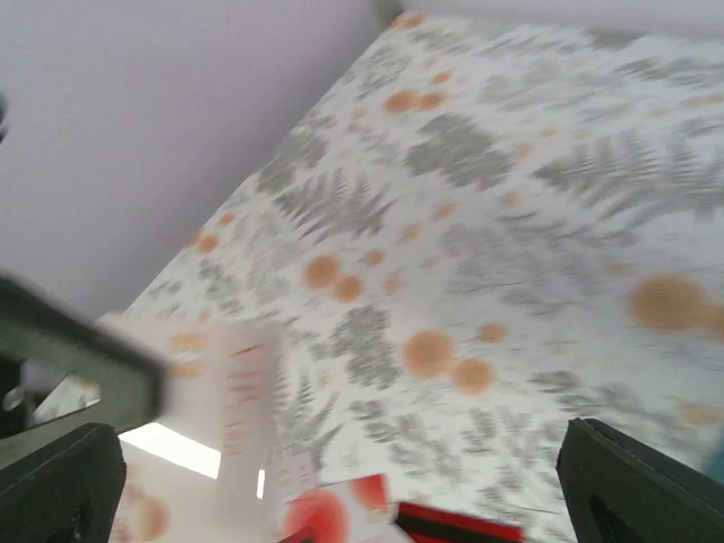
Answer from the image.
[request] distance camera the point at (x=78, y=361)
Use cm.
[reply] Roughly 12.4 cm from the viewpoint.
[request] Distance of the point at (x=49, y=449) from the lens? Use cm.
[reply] It's 7.7 cm away.
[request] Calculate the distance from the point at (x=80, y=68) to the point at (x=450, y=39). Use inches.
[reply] Approximately 16.9 in.
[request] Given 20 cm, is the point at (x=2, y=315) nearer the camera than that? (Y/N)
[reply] Y
